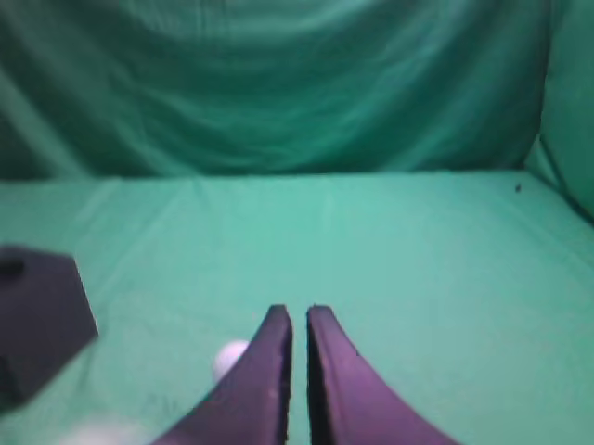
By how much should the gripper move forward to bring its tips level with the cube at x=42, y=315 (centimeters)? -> 20.4 centimeters
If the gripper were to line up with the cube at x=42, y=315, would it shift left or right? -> left
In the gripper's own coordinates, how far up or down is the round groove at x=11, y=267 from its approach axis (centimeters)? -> down by 11.4 centimeters
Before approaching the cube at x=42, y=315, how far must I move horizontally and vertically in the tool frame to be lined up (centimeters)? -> left by 19.9 centimeters, down by 15.9 centimeters
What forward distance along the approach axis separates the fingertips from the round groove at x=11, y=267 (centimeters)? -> 20.4 centimeters
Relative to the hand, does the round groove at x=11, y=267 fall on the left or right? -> left
